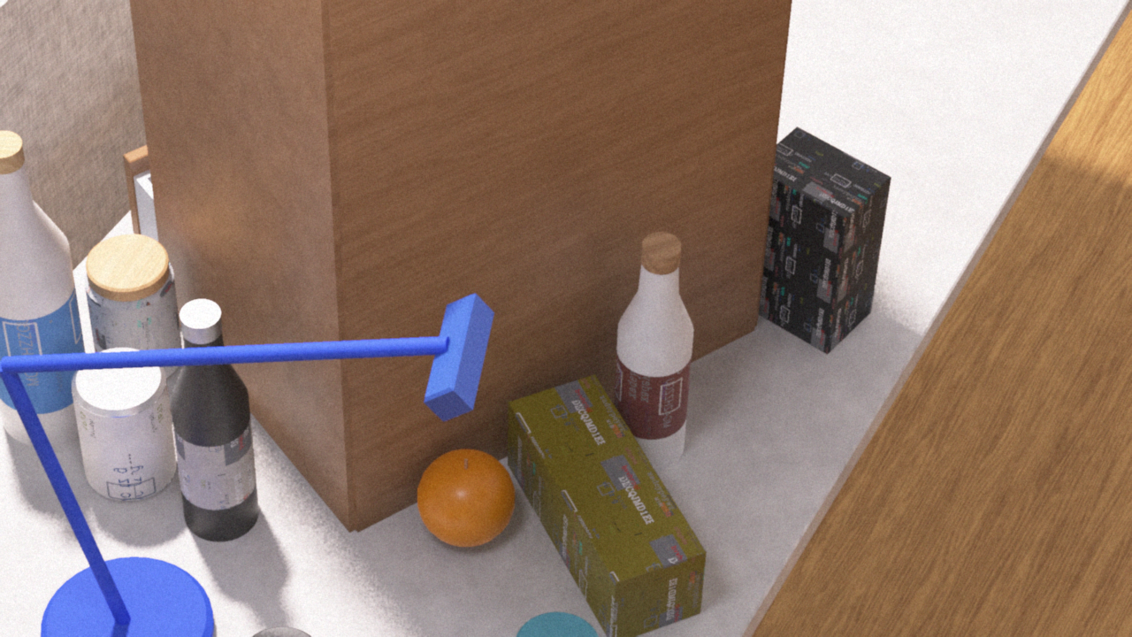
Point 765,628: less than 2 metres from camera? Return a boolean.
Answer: False
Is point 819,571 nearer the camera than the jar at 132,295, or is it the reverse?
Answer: The jar at 132,295.
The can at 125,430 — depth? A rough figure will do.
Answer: 2.1 metres.
